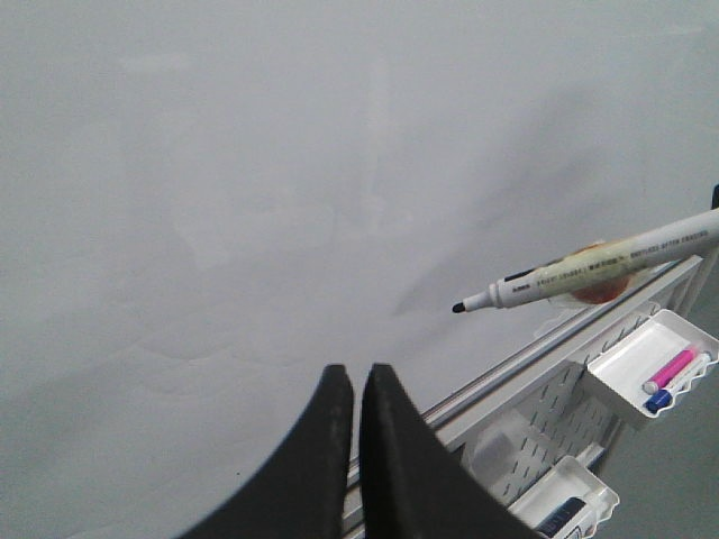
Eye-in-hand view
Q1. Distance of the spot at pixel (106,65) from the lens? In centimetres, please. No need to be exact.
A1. ~16 centimetres

